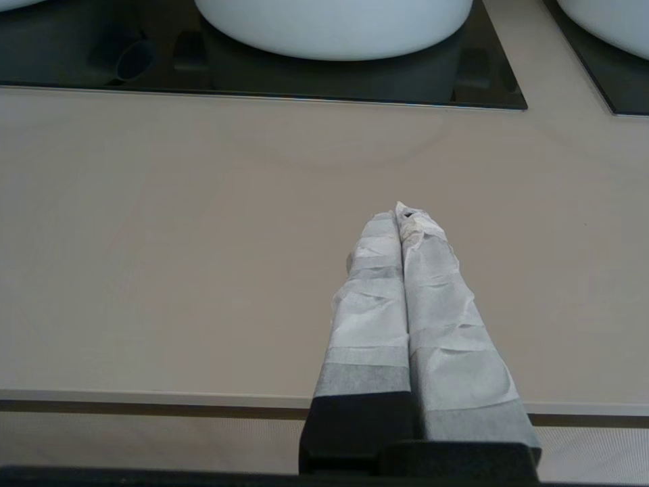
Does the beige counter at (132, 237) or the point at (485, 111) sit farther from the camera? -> Probably the point at (485, 111).
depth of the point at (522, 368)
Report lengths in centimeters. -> The camera is 23.1 centimeters from the point at (522, 368).
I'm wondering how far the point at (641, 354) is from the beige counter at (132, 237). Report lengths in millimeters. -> Just about 324 millimeters.
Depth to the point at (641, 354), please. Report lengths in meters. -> 0.233 meters, roughly.
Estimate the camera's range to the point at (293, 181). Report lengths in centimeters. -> About 32.9 centimeters from the camera.
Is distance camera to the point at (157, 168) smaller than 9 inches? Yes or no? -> no
